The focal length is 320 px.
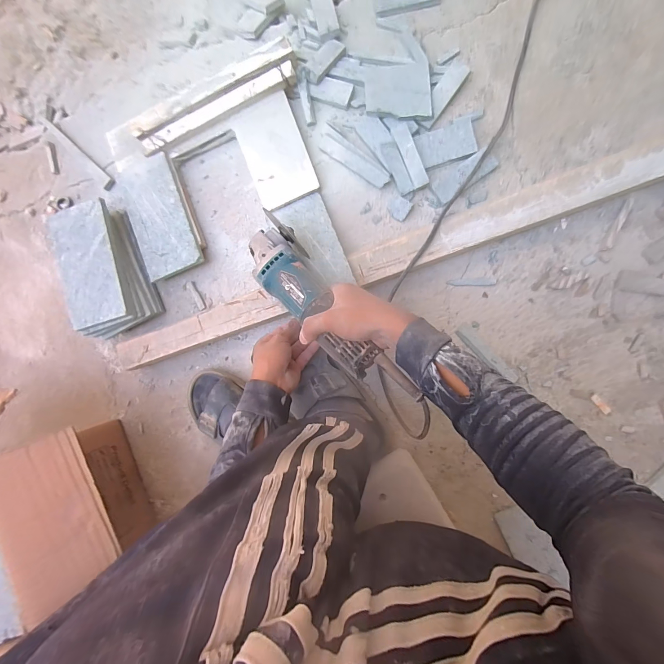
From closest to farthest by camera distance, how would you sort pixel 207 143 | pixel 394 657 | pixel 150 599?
pixel 150 599 → pixel 394 657 → pixel 207 143

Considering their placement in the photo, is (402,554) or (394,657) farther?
(402,554)

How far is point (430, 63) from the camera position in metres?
0.511

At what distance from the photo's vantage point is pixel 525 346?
501 millimetres

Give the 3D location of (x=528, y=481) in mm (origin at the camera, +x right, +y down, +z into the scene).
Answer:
(157, 120, 257)

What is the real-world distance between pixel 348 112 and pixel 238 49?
0.769 ft

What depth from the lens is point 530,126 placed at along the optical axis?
19.35 inches

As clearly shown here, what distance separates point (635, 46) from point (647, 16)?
0.045 metres

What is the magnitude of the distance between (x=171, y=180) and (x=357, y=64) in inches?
14.48

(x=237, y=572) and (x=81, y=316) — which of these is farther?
(x=81, y=316)

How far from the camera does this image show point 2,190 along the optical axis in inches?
25.11

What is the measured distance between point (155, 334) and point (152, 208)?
8.49 inches

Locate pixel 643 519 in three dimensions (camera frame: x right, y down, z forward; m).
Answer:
(0.184, 0.111, 0.190)

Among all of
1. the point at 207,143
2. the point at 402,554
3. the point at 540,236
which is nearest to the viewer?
the point at 402,554

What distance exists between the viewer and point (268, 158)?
1.739ft

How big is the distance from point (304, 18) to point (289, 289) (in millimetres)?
496

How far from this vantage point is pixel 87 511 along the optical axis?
15.45 inches

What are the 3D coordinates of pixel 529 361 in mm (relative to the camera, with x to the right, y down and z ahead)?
(309, 47, 501)

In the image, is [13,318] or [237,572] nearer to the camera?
[237,572]

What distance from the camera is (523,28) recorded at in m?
0.494

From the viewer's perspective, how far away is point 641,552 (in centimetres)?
17.3

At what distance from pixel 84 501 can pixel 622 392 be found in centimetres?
75.5

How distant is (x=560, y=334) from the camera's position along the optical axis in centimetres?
49.1
